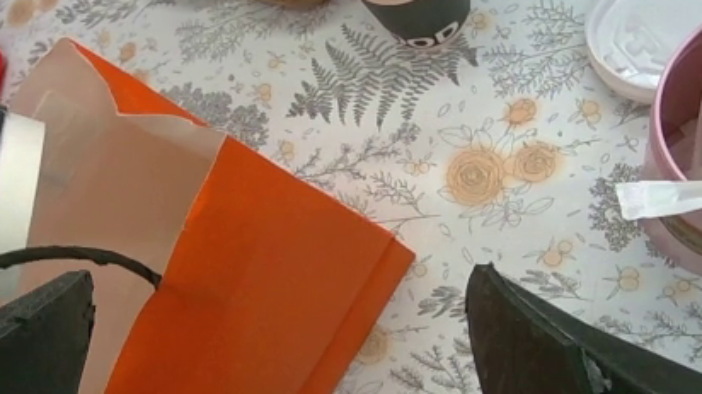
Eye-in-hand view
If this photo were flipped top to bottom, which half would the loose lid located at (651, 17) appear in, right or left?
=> Right
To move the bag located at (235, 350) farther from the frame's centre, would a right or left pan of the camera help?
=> Right
